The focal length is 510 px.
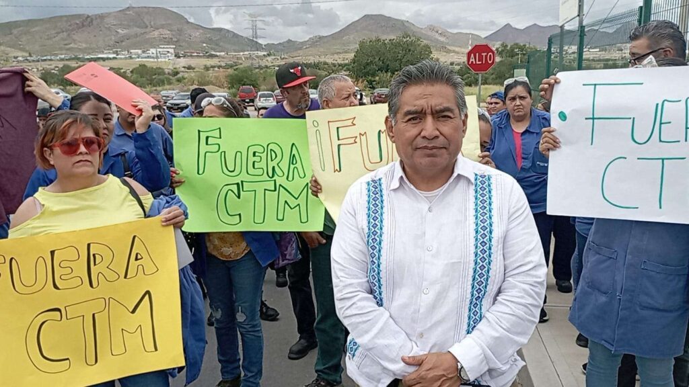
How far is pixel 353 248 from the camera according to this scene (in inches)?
69.2

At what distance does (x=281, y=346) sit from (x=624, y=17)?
6041 mm

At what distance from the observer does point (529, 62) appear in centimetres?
1459

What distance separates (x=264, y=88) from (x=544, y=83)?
5308 cm

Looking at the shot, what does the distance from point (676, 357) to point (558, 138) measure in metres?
1.43

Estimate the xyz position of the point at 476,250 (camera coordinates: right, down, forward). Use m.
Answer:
(0.43, 0.19, 1.65)

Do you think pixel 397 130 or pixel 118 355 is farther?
pixel 118 355

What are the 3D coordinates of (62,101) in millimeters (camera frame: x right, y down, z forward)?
(-1712, -561, 3094)

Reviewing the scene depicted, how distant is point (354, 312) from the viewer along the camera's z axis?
5.62ft

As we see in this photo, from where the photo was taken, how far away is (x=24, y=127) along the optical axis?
3.10 m

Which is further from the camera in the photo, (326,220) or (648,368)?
(326,220)

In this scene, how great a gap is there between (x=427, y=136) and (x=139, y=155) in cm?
192

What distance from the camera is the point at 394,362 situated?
1669 millimetres

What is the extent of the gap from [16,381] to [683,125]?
2.94 metres

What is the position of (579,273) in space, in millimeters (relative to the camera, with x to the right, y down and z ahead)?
(1773, 601, 3846)

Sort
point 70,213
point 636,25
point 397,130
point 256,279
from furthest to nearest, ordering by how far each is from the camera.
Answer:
point 636,25 → point 256,279 → point 70,213 → point 397,130

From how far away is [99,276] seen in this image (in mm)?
2178

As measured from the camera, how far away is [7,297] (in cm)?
207

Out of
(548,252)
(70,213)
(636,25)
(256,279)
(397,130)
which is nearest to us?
(397,130)

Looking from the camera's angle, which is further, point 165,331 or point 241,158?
point 241,158

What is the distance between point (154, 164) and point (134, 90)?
45 centimetres

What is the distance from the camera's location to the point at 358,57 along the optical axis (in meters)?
47.2

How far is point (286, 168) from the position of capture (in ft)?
10.5
